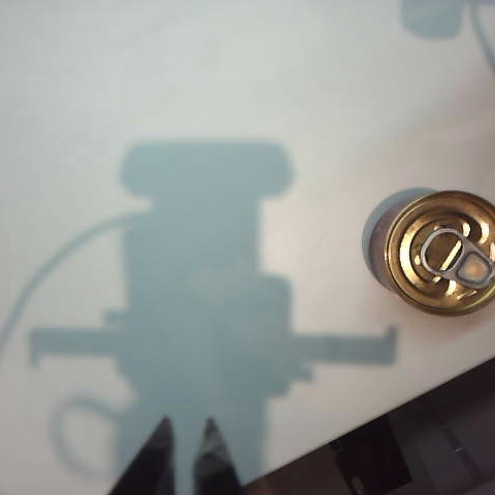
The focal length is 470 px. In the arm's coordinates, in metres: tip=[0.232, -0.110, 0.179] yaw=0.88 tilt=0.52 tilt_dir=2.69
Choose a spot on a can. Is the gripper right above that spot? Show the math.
Can: at (441, 250)
Where the gripper would land: (255, 320)
Offset right in the picture ≈ 0.085 m
Offset up in the picture ≈ 0.040 m
Picture right, in the arm's axes = (cos(yaw), sin(yaw)) = (cos(0.88), sin(0.88)) = (0.637, 0.771)
Picture up, in the arm's axes = (-sin(yaw), cos(yaw)) = (-0.771, 0.637)
Move = offset right × picture right + offset up × picture up = 0.085 × (0.637, 0.771) + 0.040 × (-0.771, 0.637) = (0.023, 0.091) m
Goal = tip + move = (0.232, -0.110) + (0.023, 0.091) = (0.255, -0.019) m
Length of the move = √(0.023² + 0.091²) = 0.094 m
Lined up (within 0.02 m)? 0.094 ≥ 0.02, so no
